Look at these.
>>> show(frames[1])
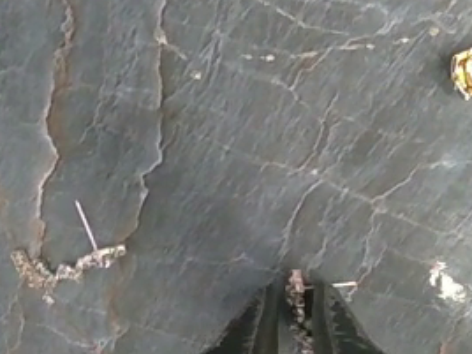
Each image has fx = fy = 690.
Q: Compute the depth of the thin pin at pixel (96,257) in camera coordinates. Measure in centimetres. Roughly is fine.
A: 15 centimeters.
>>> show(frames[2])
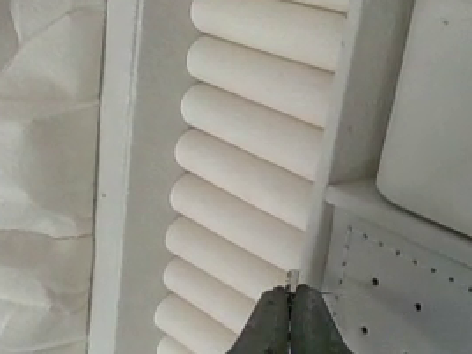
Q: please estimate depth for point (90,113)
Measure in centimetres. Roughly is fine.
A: 21 centimeters.
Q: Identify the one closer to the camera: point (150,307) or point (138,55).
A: Point (138,55).
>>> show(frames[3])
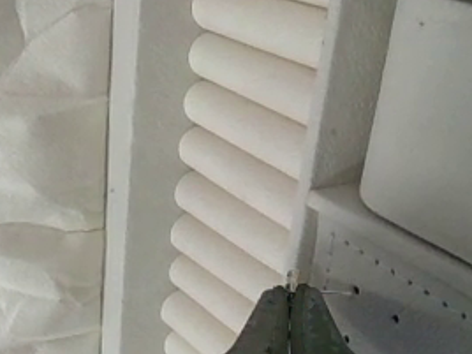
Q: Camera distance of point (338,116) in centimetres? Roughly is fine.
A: 14 centimeters.
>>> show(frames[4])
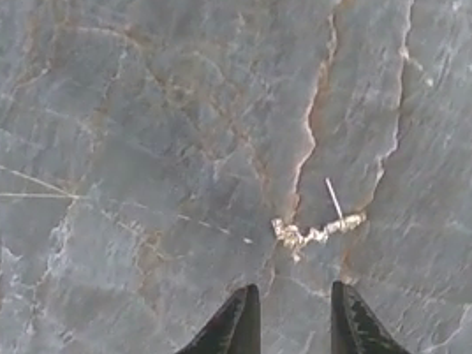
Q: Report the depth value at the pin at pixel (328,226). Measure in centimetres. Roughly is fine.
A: 19 centimeters.
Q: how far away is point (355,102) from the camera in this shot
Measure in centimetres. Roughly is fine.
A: 18 centimeters.
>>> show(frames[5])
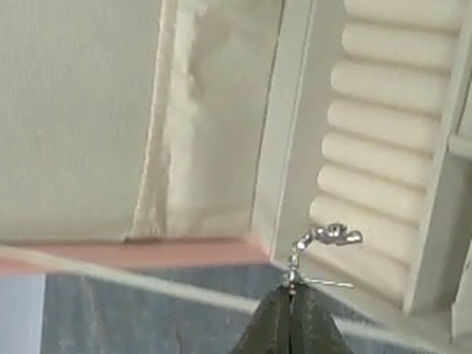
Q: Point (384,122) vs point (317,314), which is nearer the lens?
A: Point (317,314).
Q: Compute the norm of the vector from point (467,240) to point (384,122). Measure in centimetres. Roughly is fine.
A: 5 centimeters.
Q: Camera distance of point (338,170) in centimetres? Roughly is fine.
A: 27 centimeters.
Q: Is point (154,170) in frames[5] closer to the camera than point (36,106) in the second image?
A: No.
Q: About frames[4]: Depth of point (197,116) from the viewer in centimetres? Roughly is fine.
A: 19 centimeters.
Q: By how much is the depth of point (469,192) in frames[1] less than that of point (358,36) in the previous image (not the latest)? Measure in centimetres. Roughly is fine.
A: 4 centimeters.
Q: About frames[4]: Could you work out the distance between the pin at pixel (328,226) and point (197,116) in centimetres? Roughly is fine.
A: 5 centimeters.
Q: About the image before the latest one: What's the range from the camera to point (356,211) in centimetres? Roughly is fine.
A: 19 centimeters.
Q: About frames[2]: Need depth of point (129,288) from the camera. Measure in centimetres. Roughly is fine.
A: 21 centimeters.
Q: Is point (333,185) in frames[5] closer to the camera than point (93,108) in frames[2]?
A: No.
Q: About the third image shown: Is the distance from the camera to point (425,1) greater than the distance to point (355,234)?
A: No.
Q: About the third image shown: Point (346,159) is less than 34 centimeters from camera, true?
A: Yes.
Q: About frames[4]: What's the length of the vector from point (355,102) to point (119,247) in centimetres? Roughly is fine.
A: 8 centimeters.
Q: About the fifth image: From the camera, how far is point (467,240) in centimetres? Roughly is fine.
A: 22 centimeters.
